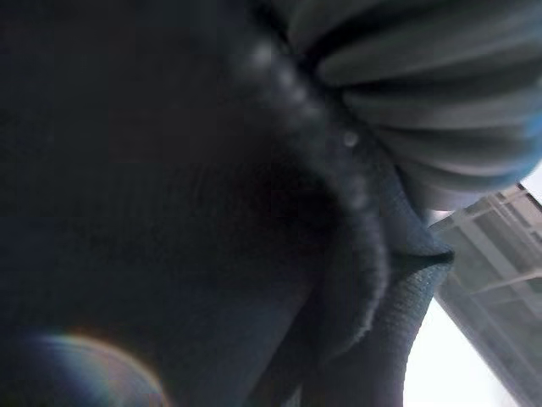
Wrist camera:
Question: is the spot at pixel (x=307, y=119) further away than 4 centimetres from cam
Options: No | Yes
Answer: Yes

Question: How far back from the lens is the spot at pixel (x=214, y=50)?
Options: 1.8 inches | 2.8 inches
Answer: 2.8 inches

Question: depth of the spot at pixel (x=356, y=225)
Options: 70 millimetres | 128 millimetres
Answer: 70 millimetres

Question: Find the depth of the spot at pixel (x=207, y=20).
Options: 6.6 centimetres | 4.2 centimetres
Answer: 6.6 centimetres

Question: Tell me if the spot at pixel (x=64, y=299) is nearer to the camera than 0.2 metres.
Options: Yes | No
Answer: Yes

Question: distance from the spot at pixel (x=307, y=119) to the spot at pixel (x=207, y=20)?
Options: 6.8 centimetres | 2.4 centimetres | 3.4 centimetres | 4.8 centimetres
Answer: 3.4 centimetres

